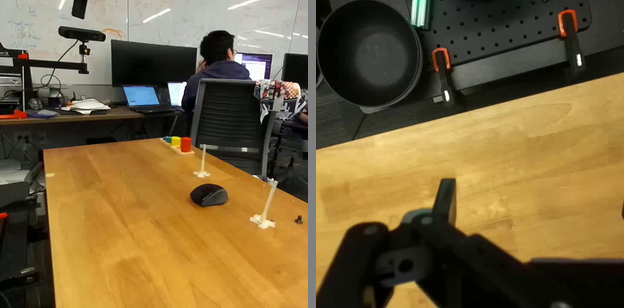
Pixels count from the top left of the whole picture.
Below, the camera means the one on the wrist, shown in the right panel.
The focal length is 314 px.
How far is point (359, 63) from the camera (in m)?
0.58
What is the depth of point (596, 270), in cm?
9.2
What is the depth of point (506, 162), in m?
0.56
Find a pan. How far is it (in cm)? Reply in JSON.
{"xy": [376, 55], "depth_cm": 57.9}
